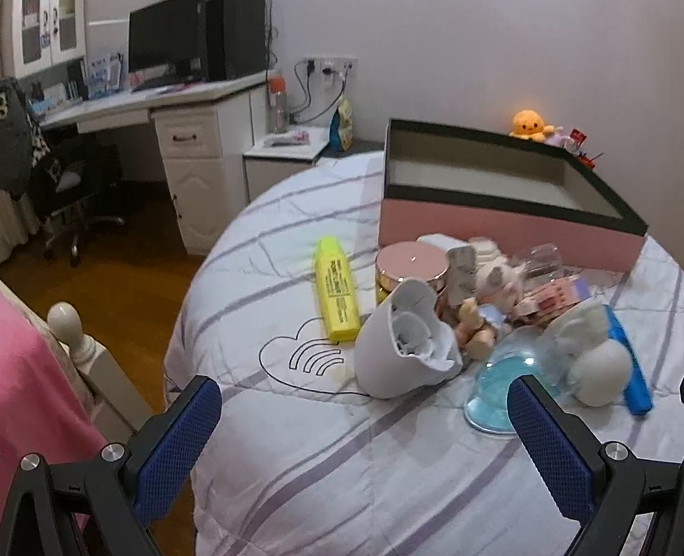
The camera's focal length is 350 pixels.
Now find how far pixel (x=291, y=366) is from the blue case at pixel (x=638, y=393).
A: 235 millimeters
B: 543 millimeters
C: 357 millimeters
A
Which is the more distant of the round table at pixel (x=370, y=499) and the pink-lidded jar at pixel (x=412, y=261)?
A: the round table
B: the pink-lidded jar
B
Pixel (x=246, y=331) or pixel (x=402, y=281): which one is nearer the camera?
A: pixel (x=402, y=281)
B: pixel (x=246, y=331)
A
